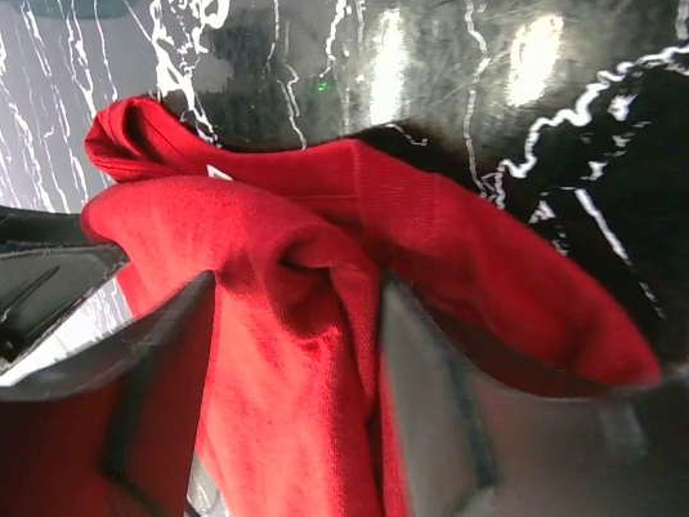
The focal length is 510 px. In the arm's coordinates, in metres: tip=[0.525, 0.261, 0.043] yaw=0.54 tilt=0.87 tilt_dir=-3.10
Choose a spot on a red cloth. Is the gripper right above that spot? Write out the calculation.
Red cloth: at (299, 236)
Where the gripper would land: (296, 278)
Offset right in the image ≈ 0.008 m
Offset up in the image ≈ 0.021 m
Image right, in the arm's axes = (cos(yaw), sin(yaw)) = (cos(0.54), sin(0.54)) = (0.858, 0.514)
Image up, in the arm's axes = (-sin(yaw), cos(yaw)) = (-0.514, 0.858)
Move = offset right × image right + offset up × image up = 0.008 × (0.858, 0.514) + 0.021 × (-0.514, 0.858) = (-0.004, 0.022) m
Target = tip + move = (0.525, 0.261) + (-0.004, 0.022) = (0.521, 0.283) m
Distance to move = √((-0.004)² + 0.022²) = 0.022 m
Lined up (within 0.02 m)? 0.022 ≥ 0.02, so no
